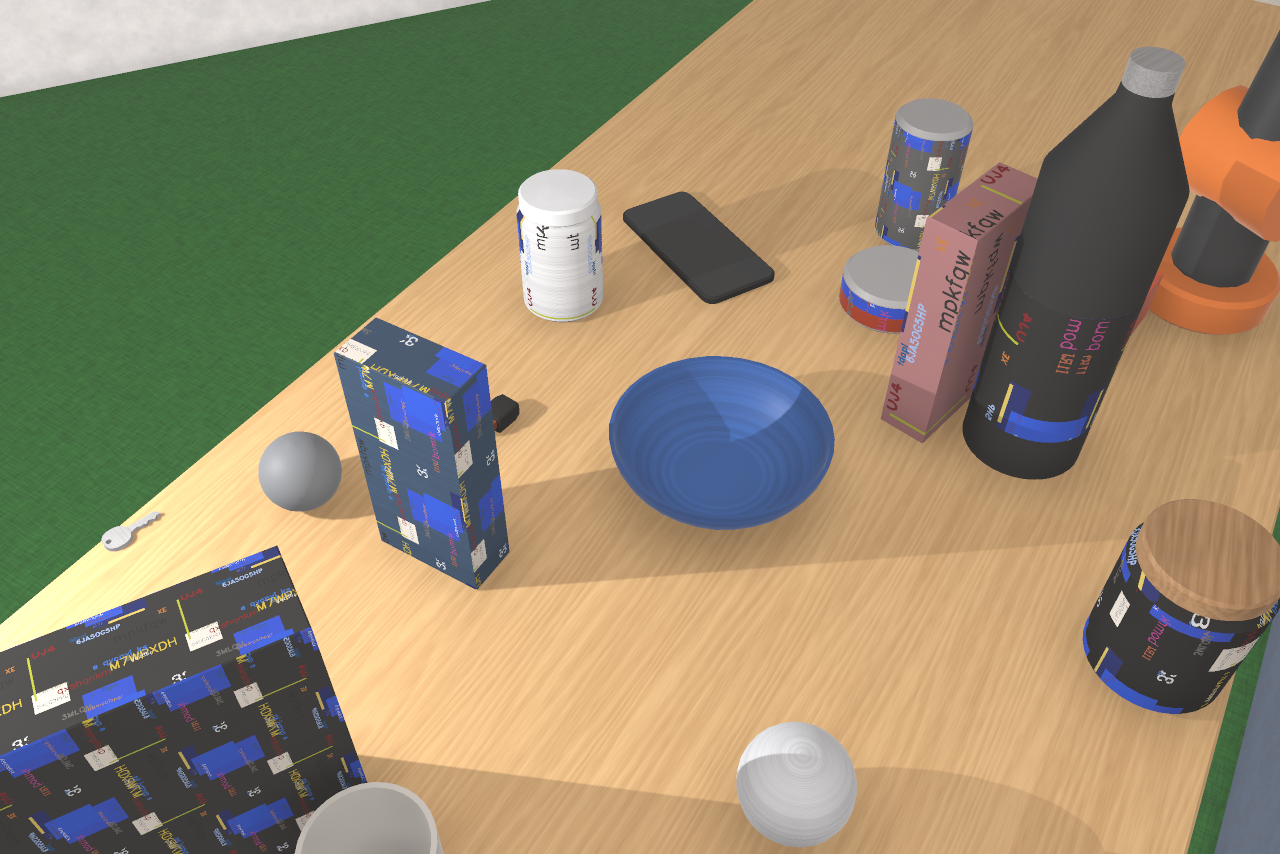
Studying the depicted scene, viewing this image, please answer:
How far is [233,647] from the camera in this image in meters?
0.483

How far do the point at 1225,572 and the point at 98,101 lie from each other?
2820 millimetres

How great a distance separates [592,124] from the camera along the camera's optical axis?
2669mm

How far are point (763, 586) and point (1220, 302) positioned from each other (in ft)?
1.561

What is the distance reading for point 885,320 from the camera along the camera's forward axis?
3.036ft

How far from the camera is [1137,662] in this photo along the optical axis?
2.185 feet

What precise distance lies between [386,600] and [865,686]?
31.9 centimetres

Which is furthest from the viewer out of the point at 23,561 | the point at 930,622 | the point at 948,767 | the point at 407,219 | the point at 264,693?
the point at 407,219

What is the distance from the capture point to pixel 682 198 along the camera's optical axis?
106.2 centimetres

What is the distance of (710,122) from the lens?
46.26 inches

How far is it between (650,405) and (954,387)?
229mm

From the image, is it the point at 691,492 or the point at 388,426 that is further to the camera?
the point at 691,492

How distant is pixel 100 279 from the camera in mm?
2242

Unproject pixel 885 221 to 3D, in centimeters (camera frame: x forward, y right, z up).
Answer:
(101.2, 22.3, 18.7)

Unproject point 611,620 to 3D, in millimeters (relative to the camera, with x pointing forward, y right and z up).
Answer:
(736, -19, -128)

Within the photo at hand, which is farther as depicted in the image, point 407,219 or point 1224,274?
point 407,219

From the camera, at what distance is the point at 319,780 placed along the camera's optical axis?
0.570m
